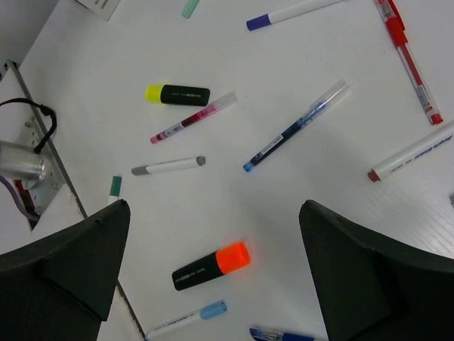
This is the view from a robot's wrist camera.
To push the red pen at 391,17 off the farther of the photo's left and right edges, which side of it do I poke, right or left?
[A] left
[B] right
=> B
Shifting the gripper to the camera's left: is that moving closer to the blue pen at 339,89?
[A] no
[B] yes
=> A
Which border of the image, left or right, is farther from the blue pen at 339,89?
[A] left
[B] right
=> A
